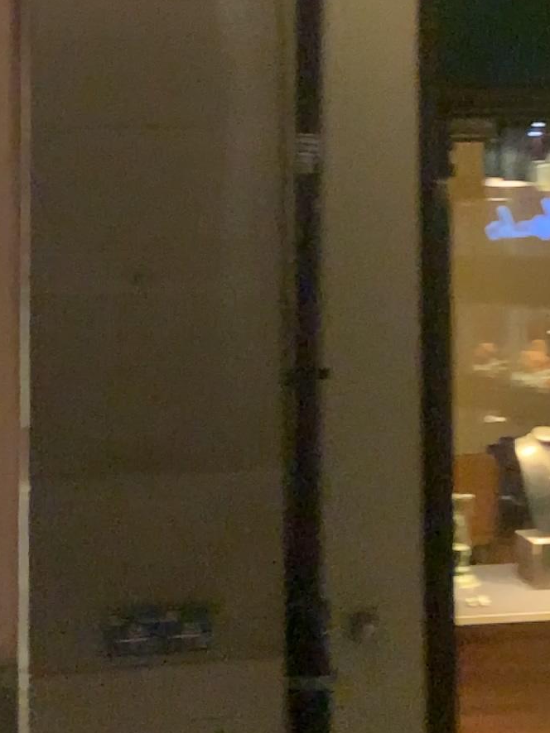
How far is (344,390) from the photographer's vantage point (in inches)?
152

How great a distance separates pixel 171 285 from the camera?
361cm

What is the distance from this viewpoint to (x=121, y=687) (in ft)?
11.9

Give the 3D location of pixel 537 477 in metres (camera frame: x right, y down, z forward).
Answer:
(0.89, 0.37, 4.47)

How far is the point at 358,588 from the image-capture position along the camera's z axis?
12.8 feet

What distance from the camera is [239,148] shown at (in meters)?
3.63

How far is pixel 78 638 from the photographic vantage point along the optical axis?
11.8 ft

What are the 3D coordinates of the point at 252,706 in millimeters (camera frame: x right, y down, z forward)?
(-59, 915, 3687)

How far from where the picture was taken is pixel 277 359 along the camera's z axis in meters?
3.67

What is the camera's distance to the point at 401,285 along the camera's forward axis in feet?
12.6

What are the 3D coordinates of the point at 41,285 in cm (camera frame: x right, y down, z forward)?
(-62, -22, 354)

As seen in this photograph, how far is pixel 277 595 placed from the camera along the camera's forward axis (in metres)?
3.70
